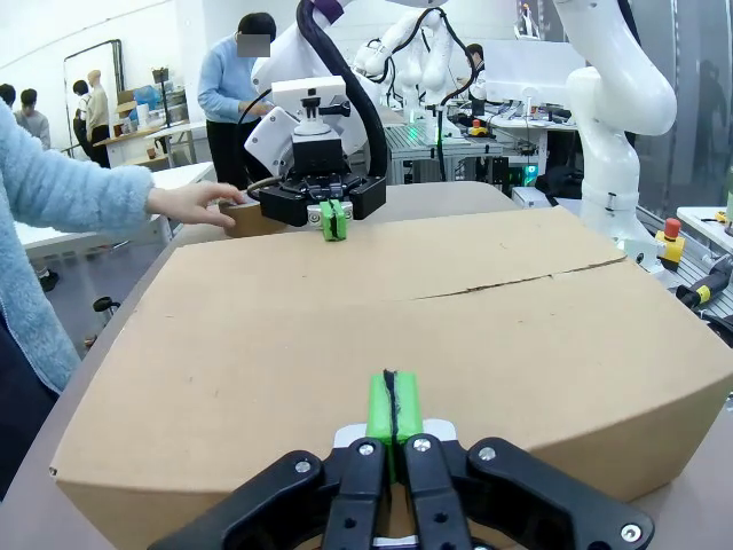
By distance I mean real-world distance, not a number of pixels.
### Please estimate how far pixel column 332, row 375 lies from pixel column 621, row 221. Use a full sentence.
Measured in 3D, the distance from pixel column 332, row 375 to pixel column 621, row 221 is 26.7 in.

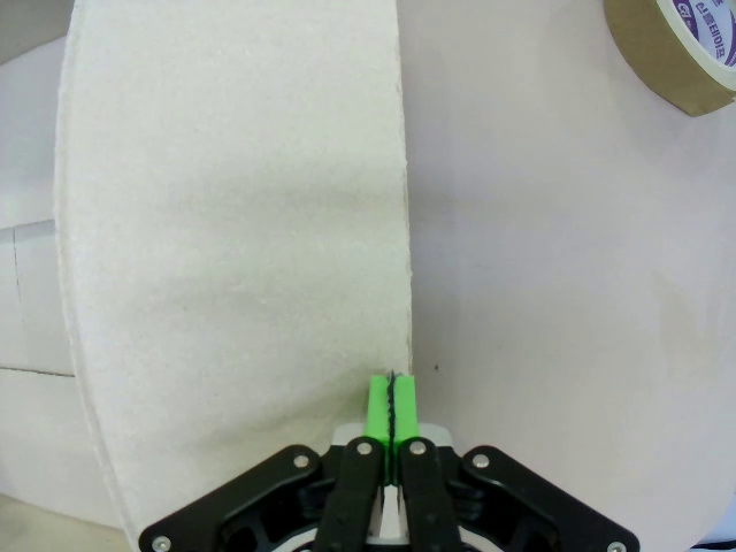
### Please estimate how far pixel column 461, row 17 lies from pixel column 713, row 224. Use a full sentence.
Measured in 3D, the distance from pixel column 461, row 17 to pixel column 713, row 224 is 8.7 in.

